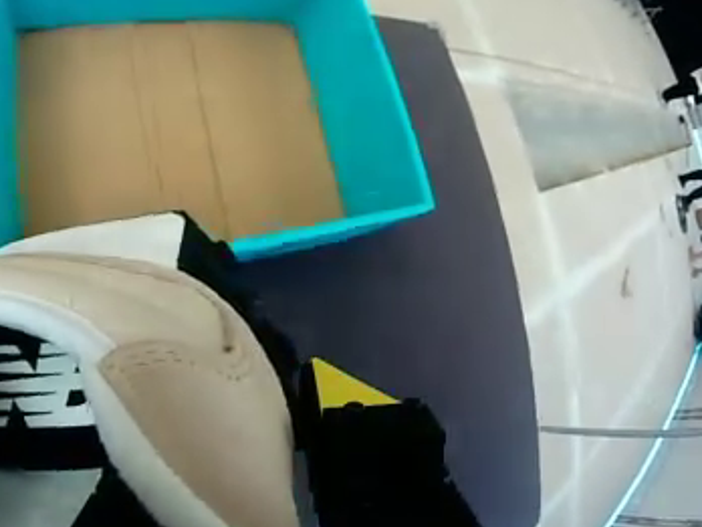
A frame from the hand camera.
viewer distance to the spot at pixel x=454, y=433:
57 cm.
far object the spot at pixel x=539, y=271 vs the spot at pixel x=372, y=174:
The spot at pixel x=539, y=271.
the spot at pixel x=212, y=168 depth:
42 cm.
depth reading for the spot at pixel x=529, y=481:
68 cm.
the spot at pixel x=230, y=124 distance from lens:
44 cm.
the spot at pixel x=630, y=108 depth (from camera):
374 cm.
